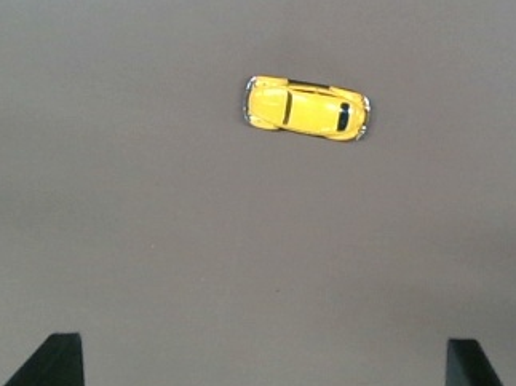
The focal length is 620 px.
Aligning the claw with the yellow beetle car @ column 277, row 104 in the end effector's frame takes 1.5 centimeters to the left and 3.5 centimeters up.
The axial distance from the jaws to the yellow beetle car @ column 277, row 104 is 38.6 centimeters.
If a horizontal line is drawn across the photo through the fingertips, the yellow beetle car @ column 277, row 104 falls above it.
